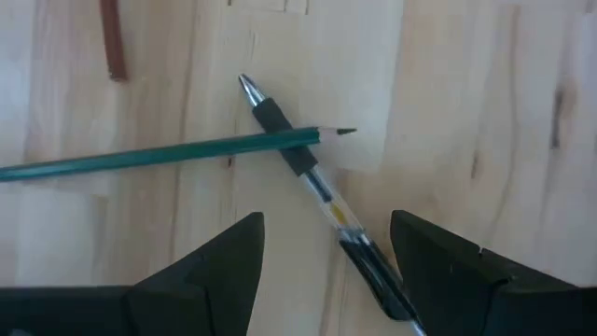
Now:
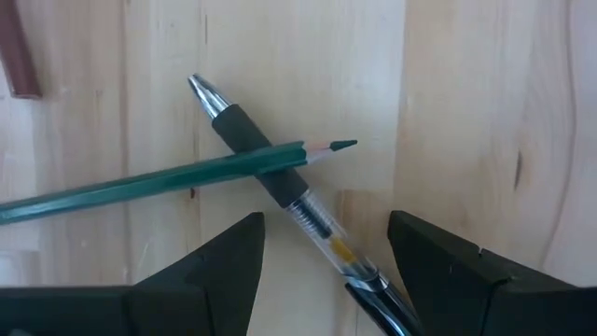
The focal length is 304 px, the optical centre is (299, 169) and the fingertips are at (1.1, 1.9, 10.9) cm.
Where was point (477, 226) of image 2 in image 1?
[441, 205]
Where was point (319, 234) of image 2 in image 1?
[322, 198]
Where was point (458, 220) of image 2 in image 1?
[426, 198]
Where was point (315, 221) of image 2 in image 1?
[320, 188]
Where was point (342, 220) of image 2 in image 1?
[340, 190]
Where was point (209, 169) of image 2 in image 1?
[244, 142]
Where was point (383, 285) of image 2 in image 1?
[367, 241]
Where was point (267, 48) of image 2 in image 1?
[297, 60]
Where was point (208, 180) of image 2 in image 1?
[246, 149]
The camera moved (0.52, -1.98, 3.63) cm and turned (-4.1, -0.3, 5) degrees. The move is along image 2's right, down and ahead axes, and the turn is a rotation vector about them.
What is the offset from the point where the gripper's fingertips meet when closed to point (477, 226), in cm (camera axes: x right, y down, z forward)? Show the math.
Match in image 1: (441, 205)
Lens distortion: small
With the camera's turn undone = (441, 205) rotated by (4.1, 0.3, -5) degrees = (444, 171)
Shift in y = 171 - 226 = -55 px
Pixels from centre = 171 - 169 = 2 px
Depth = (focal length × move down - pixels from centre × move ahead) / shift = (304 × (-1.98) - 2 × 3.63) / (-55) = (-601.92 - 7.26) / (-55) = -609.18 / (-55) = 11.1 cm
Right of the camera = (x - centre x) × depth / focal length = (477 - 299) × 11.1 / 304 = 6.5 cm
Down from the camera = (y - centre y) × depth / focal length = (226 - 169) × 11.1 / 304 = 2.1 cm
Offset = (right, down, depth) - fingertips = (6.5, 2.1, 11.1) - (1.1, 1.9, 10.9) = (5.4, 0.2, 0.2) cm
Between the fingers? no
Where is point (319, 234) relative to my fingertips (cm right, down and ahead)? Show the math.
Match in image 1: (322, 198)
Lens distortion: small
With the camera's turn undone = (322, 198) rotated by (4.1, 0.3, -5) degrees = (325, 174)
Shift in y = 174 - 234 = -60 px
Pixels from centre = 174 - 169 = 5 px
Depth = (focal length × move down - pixels from centre × move ahead) / shift = (304 × (-1.98) - 5 × 3.63) / (-60) = (-601.92 - 18.15) / (-60) = -620.07 / (-60) = 10.3 cm
Right of the camera = (x - centre x) × depth / focal length = (319 - 299) × 10.3 / 304 = 0.7 cm
Down from the camera = (y - centre y) × depth / focal length = (234 - 169) × 10.3 / 304 = 2.2 cm
Offset = (right, down, depth) - fingertips = (0.7, 2.2, 10.3) - (1.1, 1.9, 10.9) = (-0.4, 0.3, -0.6) cm
Between the fingers? yes
